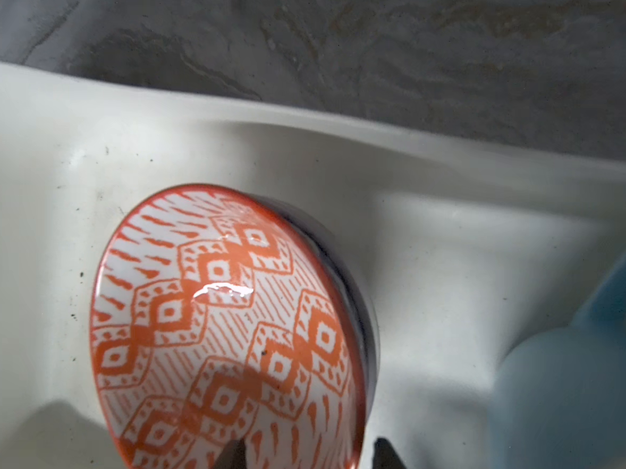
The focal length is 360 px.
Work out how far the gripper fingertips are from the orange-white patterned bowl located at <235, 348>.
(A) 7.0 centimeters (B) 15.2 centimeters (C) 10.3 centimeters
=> A
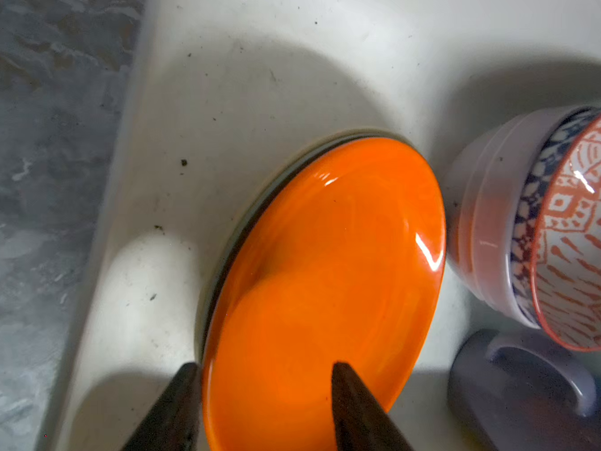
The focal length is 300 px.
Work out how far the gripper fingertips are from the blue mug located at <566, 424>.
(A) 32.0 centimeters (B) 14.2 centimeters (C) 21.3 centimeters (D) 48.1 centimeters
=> C
